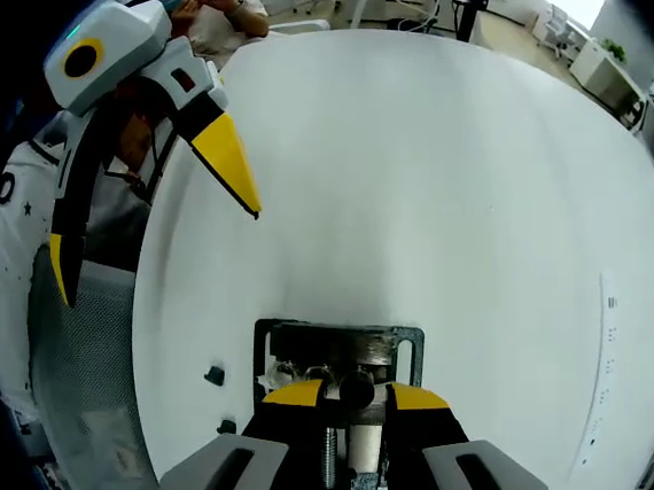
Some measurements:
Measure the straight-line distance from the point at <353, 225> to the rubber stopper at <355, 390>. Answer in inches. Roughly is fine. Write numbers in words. Five inches.
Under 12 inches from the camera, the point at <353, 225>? Yes.
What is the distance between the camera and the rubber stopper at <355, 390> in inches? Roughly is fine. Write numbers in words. Four inches.
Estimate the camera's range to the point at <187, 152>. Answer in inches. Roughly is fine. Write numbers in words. Eleven inches.
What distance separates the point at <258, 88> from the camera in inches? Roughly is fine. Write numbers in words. Twelve inches.
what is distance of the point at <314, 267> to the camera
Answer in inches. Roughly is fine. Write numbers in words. Eight inches.
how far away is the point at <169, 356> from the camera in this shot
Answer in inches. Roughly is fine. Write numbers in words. Eight inches.
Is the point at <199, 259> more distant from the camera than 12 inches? No.
